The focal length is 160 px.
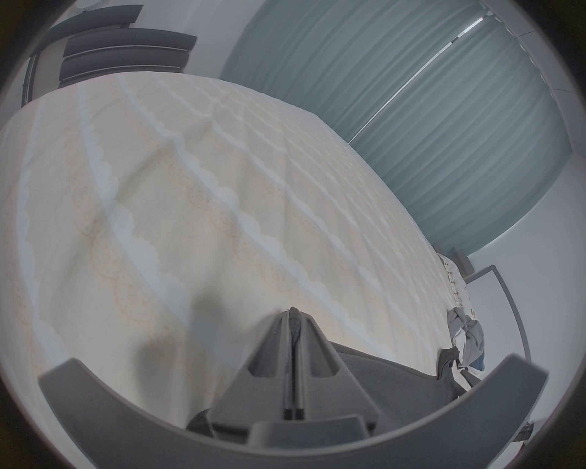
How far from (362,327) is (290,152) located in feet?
0.900

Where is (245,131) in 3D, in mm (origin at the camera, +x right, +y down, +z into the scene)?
(-72, -158, 212)

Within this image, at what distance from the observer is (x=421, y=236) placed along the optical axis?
823mm

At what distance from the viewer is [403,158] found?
109.8cm

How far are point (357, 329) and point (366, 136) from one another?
4.901ft

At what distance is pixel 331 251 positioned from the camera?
172mm

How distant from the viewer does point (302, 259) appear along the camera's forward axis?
0.140 m

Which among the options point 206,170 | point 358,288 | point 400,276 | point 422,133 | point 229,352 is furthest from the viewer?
point 422,133

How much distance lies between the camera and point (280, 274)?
119 mm

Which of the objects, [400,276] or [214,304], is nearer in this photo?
[214,304]

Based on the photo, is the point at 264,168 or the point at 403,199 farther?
the point at 403,199

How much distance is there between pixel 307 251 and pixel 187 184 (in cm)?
12.0

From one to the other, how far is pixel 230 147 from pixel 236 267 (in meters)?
0.146

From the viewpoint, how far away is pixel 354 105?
3.484 feet

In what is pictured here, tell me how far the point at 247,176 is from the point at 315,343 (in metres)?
0.157

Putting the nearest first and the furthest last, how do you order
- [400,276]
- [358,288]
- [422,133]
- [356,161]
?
[358,288] < [400,276] < [356,161] < [422,133]

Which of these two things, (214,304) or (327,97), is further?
(327,97)

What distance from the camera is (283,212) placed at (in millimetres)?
158

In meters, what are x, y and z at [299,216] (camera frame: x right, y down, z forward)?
(0.007, -0.020, 0.172)

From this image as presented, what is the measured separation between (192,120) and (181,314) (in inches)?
8.68

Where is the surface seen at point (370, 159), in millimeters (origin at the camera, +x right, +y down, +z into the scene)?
(690, -660, 1231)

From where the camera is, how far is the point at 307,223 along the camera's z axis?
0.568ft

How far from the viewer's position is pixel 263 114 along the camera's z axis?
0.308 m
